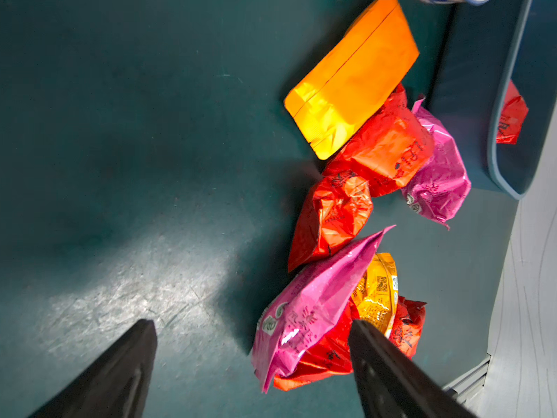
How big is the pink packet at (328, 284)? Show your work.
True size ≈ 12.1 cm
Endpoints: (254, 368), (374, 234)
Size in pixels = √((374 − 254)² + (368 − 234)²) = 180 px
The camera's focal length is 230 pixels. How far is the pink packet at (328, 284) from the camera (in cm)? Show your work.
Distance = focal length × true size ÷ size in pixels = 230 × 12.1 ÷ 180 = 15.5 cm
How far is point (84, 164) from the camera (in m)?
0.115
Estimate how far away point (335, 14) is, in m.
0.177
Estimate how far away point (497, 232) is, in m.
0.434
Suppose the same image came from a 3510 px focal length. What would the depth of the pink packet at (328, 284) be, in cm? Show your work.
Distance = focal length × true size ÷ size in pixels = 3510 × 12.1 ÷ 180 = 235.9 cm
